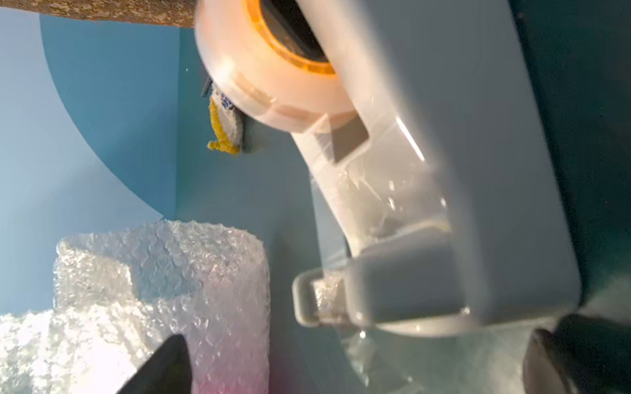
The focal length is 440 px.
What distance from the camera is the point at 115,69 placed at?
754 millimetres

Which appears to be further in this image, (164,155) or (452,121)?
(164,155)

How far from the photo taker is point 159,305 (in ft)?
0.80

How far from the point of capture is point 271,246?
0.29m

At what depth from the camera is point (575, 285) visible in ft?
0.27

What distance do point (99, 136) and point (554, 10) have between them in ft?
2.65

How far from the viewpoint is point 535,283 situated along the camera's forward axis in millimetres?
79

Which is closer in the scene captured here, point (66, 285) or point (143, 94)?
point (66, 285)

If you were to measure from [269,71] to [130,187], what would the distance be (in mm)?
791

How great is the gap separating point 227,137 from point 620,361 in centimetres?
29.5

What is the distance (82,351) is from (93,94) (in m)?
0.61

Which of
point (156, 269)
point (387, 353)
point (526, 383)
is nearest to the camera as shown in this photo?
point (526, 383)

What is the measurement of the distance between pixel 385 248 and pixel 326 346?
138mm

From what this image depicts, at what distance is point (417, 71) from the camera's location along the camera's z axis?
0.08 meters

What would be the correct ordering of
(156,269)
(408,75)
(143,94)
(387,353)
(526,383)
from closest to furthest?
(408,75) → (526,383) → (387,353) → (156,269) → (143,94)

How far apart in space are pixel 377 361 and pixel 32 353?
0.18m

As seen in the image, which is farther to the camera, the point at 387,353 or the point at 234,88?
the point at 387,353

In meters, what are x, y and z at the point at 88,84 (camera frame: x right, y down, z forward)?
(-0.379, -0.180, 0.747)

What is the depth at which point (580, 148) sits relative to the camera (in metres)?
0.09

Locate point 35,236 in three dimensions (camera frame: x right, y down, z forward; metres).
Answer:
(-0.462, 0.054, 0.785)

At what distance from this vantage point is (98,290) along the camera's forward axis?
254mm

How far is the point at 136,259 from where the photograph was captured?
0.868ft

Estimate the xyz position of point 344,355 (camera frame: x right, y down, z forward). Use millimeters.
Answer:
(13, 59, 194)
